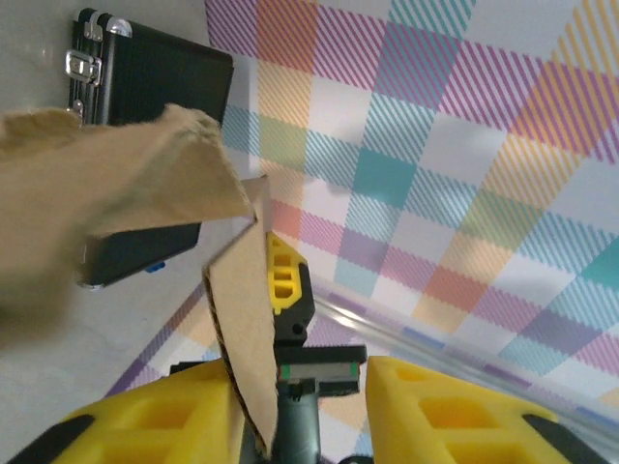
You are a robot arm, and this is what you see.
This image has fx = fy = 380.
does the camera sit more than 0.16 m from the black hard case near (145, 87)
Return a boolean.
true
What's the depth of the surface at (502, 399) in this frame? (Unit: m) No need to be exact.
Along the camera's viewing axis, the surface at (502, 399) is 0.06 m out.
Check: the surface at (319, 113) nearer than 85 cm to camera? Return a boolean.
true
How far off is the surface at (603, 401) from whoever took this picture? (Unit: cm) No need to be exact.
From where the picture was taken, the surface at (603, 401) is about 69 cm away.
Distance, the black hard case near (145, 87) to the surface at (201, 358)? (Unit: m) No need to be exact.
Taking depth into account, the black hard case near (145, 87) and the surface at (201, 358) are 0.58 m apart.
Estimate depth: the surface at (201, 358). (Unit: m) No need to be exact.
The depth of the surface at (201, 358) is 0.80 m.
